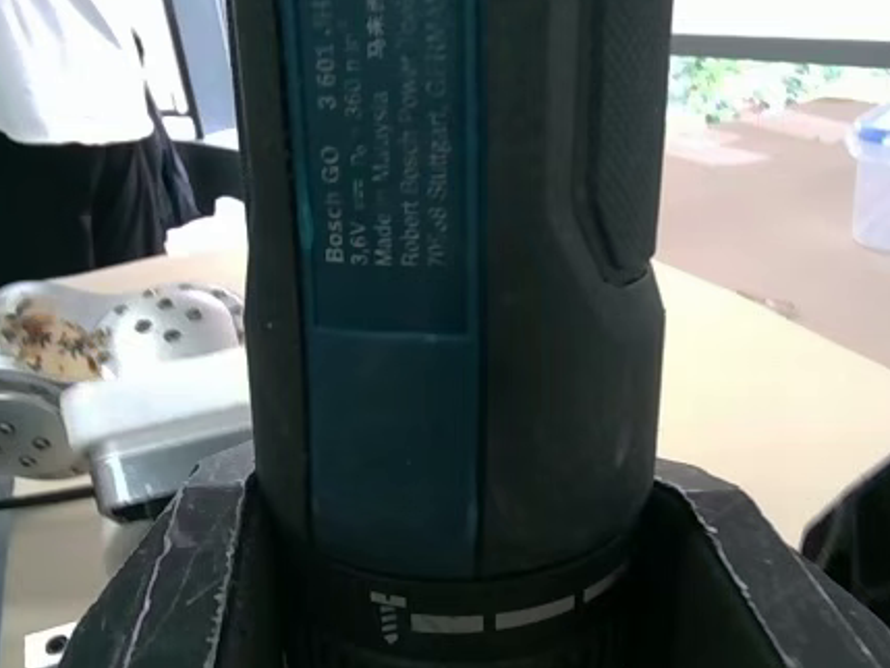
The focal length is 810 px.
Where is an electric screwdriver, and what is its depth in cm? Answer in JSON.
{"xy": [451, 50], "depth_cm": 5.7}
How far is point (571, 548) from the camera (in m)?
0.069
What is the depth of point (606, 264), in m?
0.062
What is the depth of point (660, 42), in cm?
6.1
